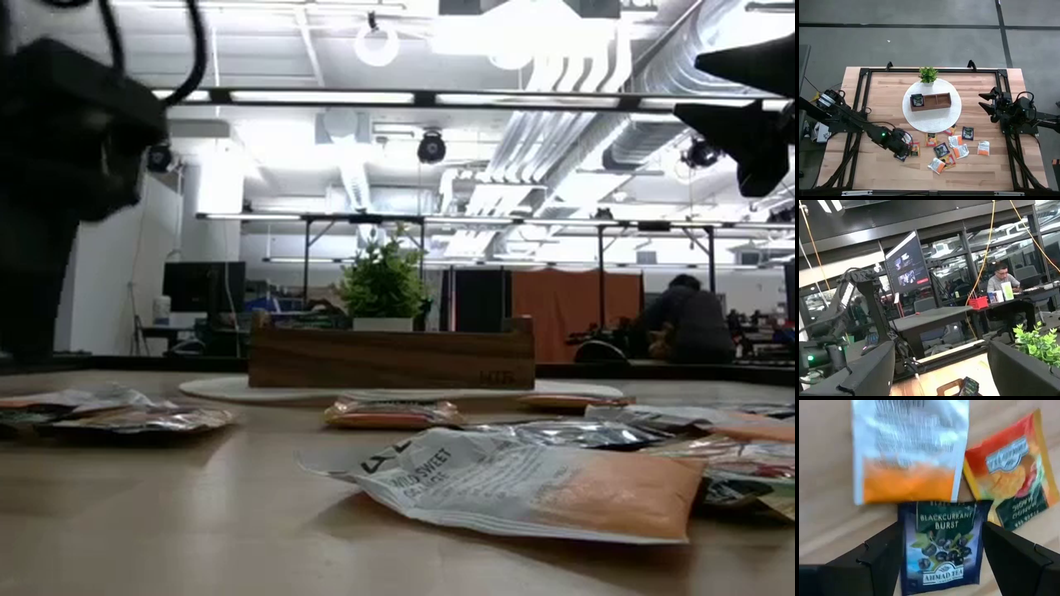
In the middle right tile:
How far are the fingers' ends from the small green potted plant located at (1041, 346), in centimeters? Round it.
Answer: 32 cm.
